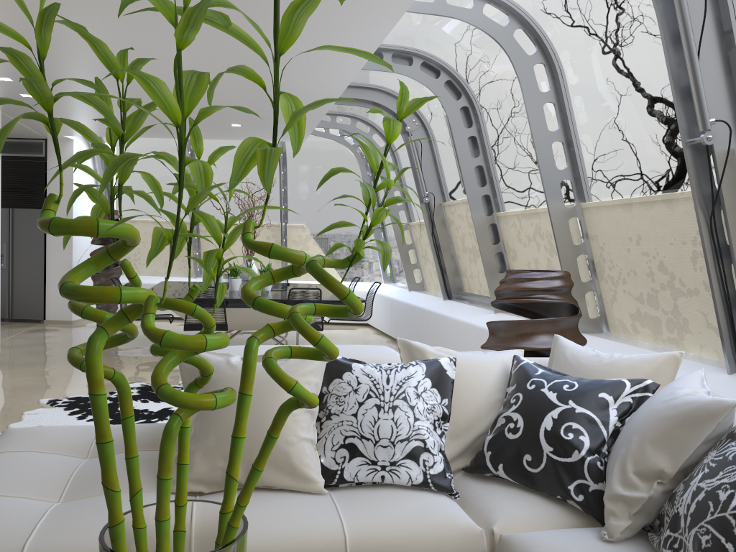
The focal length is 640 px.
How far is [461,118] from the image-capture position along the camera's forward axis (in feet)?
20.5

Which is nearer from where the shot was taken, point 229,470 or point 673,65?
point 229,470

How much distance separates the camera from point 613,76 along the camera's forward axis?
13.8 feet

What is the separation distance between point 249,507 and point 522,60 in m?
3.87

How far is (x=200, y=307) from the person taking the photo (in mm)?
995

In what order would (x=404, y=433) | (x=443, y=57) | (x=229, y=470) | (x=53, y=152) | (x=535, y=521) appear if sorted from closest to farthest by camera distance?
(x=229, y=470), (x=535, y=521), (x=404, y=433), (x=443, y=57), (x=53, y=152)

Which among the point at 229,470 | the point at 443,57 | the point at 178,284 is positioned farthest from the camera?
the point at 178,284

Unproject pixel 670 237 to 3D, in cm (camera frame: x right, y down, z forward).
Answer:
(189, -24, 398)

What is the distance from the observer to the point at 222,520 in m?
0.93

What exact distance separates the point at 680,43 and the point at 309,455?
2772mm

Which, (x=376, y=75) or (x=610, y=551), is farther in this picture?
(x=376, y=75)

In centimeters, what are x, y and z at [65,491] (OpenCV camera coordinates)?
(-106, 76, 224)

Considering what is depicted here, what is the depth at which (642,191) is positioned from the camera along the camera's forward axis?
13.8ft

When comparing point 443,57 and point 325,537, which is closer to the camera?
point 325,537

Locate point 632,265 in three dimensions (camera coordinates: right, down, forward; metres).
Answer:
(1.84, -0.07, 4.43)

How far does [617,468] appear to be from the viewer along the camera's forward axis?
2.00 m

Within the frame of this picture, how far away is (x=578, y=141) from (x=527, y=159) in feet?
2.79

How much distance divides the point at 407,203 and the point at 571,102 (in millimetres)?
4679

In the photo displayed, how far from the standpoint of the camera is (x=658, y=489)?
1.87 metres

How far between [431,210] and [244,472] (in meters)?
5.88

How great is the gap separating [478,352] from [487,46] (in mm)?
3462

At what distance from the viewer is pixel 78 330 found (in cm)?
945

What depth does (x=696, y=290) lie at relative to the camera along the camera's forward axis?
12.7 ft
